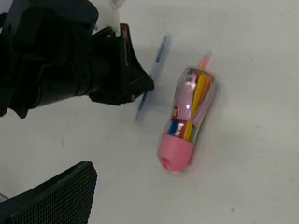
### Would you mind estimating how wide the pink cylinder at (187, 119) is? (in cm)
Maybe 4.1 centimetres.

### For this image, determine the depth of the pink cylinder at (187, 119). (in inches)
About 18.0 inches.

